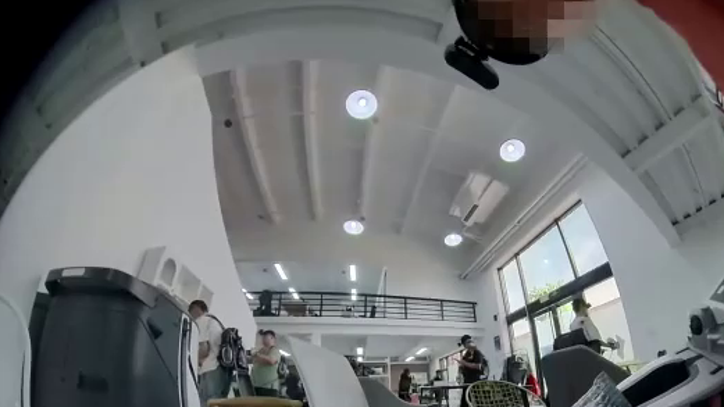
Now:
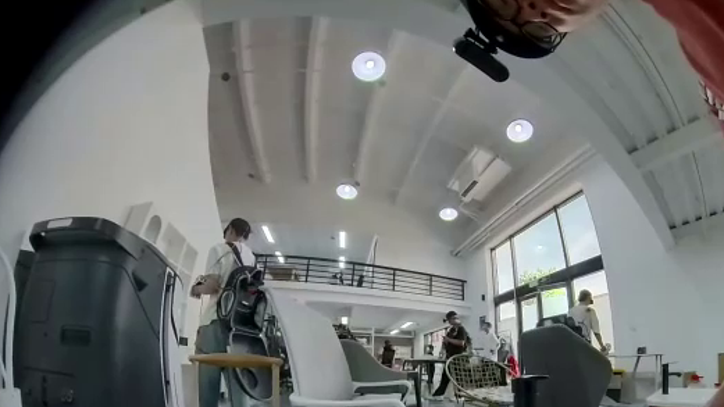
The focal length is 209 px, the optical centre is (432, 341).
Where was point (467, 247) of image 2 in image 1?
[474, 270]
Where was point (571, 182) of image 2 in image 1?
[569, 193]
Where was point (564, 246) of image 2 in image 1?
[571, 257]
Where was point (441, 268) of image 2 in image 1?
[450, 293]
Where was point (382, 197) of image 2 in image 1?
[388, 230]
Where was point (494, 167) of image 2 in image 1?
[492, 189]
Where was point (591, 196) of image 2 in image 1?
[590, 204]
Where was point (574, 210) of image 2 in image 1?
[575, 220]
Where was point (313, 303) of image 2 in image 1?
[328, 337]
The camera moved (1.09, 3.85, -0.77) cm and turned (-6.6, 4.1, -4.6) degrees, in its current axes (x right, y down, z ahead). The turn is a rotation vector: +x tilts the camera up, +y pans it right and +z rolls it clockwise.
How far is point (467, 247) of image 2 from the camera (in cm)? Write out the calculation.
In image 1: (474, 270)
Lens distortion: small
With the camera's turn undone = (474, 270) rotated by (6.6, -4.1, 4.6) degrees = (467, 246)
Shift in y = 246 - 247 = -1 px, too small to triangulate
Depth by eye ≈ 653.2 cm
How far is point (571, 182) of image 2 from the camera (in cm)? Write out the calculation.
In image 1: (569, 193)
Lens distortion: too large to triangulate
Depth by eye ≈ 332.9 cm
